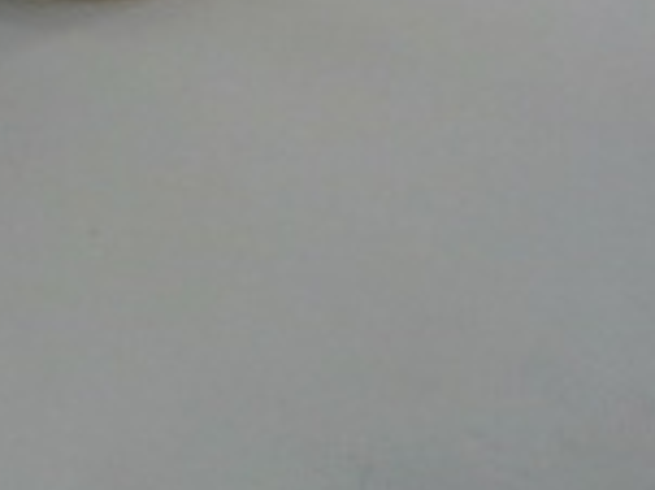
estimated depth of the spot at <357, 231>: 9 inches.
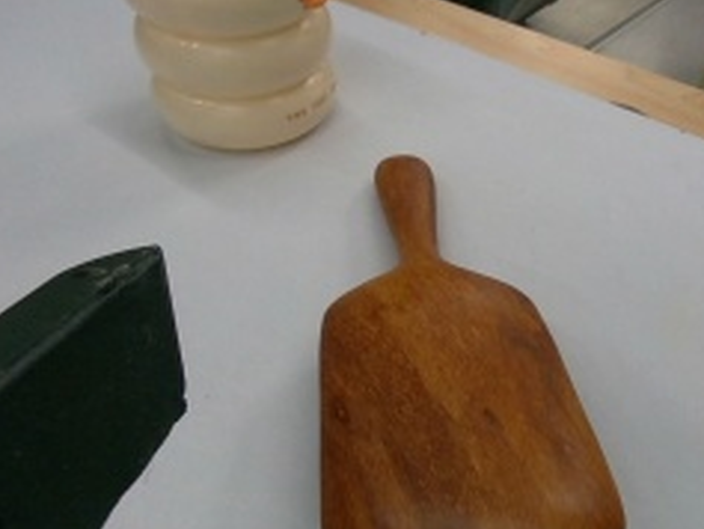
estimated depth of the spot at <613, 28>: 84 inches.
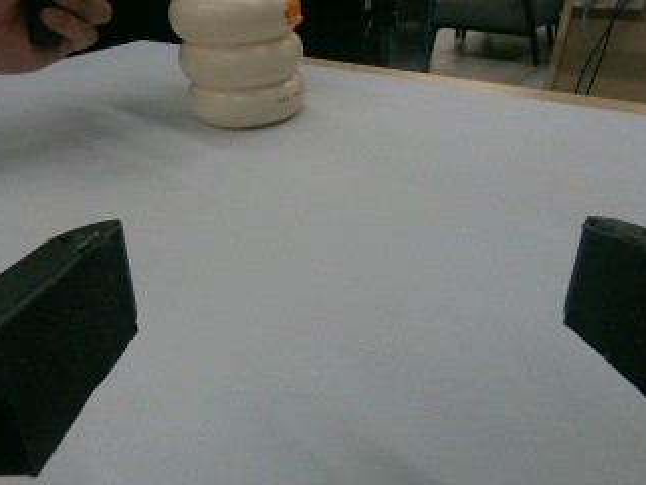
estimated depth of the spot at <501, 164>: 12 inches.
